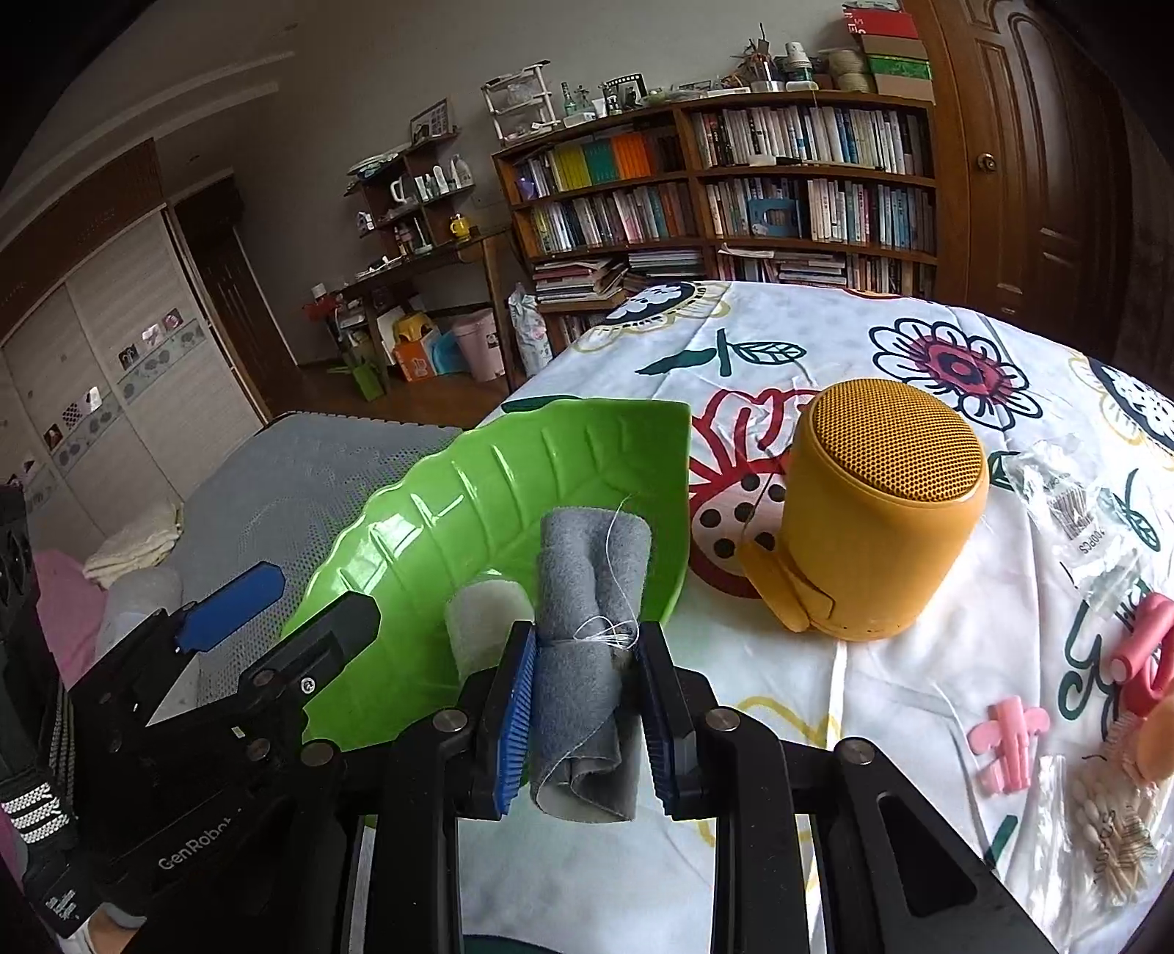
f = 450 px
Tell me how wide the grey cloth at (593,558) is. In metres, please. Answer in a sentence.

It measures about 0.023 m.

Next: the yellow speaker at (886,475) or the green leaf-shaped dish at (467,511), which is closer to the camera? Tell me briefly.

The yellow speaker, it seems.

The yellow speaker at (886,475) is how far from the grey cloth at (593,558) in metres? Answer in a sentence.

It's about 0.086 m.

